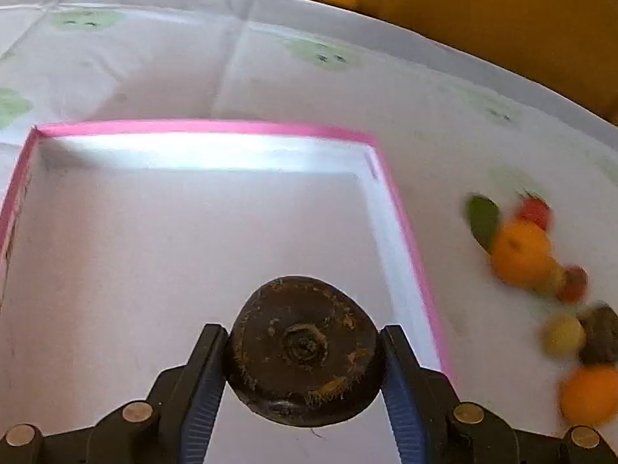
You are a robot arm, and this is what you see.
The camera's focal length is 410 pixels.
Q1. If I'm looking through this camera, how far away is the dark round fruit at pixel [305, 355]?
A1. Approximately 9.6 cm

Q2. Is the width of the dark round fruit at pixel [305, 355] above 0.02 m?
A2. Yep

